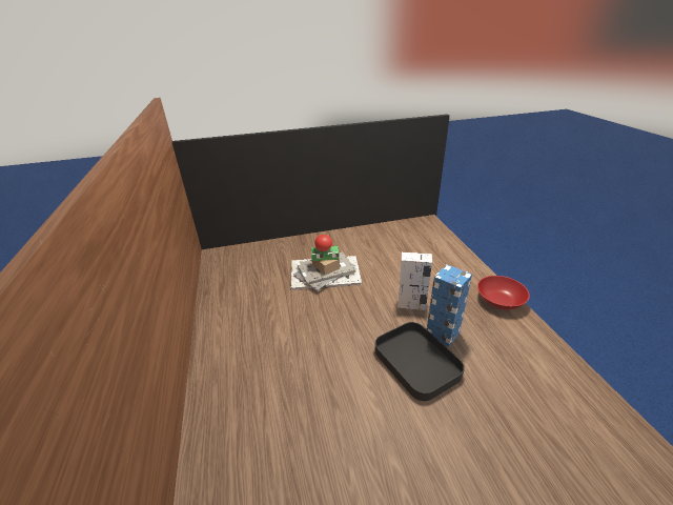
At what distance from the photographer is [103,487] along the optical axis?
1.592 ft

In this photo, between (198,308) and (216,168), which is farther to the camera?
(216,168)

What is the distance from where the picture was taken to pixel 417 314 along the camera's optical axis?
3.793 feet

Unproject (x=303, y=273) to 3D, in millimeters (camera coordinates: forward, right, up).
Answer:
(1302, -117, -73)

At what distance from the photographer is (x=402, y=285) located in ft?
3.708

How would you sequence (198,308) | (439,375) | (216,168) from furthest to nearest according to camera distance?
1. (216,168)
2. (198,308)
3. (439,375)

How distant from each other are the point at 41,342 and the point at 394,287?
3.314 ft

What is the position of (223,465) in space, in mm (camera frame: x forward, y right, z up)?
(787, -242, -456)

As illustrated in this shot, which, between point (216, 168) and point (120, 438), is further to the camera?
point (216, 168)

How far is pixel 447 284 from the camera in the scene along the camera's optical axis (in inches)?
37.19

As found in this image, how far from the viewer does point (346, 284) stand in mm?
1282

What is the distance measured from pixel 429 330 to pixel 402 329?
0.256ft

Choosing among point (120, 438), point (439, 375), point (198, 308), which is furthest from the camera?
point (198, 308)

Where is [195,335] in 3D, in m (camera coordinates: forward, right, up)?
(1.111, -0.428, -0.250)

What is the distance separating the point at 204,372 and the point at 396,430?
20.63 inches

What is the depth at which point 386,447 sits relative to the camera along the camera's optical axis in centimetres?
80.8

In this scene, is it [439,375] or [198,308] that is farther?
[198,308]

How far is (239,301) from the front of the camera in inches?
48.58

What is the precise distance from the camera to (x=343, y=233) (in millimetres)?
1590

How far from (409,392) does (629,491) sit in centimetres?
45.4

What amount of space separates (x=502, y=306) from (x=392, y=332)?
351 mm

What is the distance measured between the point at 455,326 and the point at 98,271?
852 mm

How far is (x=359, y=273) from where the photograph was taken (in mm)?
1327
